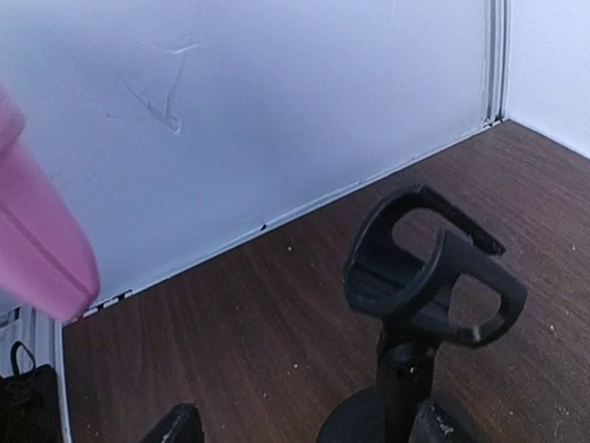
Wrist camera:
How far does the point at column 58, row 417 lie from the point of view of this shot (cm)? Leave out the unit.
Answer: 27.7
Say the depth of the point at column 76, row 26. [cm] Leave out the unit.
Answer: 28.9
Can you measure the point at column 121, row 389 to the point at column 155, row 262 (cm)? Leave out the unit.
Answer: 18.7
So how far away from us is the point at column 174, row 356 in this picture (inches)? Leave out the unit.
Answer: 12.8
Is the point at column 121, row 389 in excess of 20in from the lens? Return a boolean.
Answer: False
